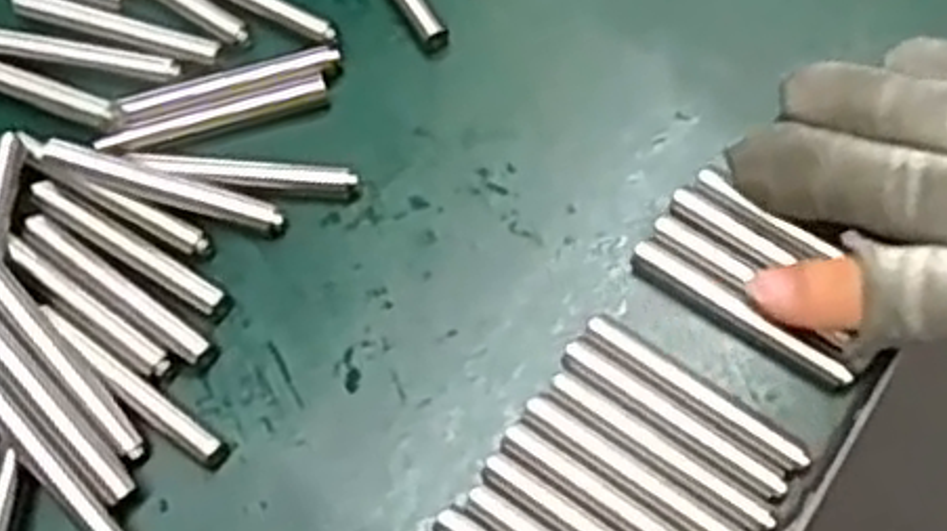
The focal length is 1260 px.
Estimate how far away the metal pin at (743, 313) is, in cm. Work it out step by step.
Opposite edges: (634, 251), (852, 383)
Actual size ≈ 6.0 cm
Size in pixels = sqrt((852 - 634)^2 + (383 - 251)^2) = 255 px
Depth = focal length * actual size / size in pixels = 1260 * 6.0 / 255 = 29.6 cm
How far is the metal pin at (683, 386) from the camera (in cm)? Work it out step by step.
Opposite edges: (586, 324), (808, 468)
Actual size ≈ 6.0 cm
Size in pixels = sqrt((808 - 586)^2 + (468 - 324)^2) = 265 px
Depth = focal length * actual size / size in pixels = 1260 * 6.0 / 265 = 28.5 cm
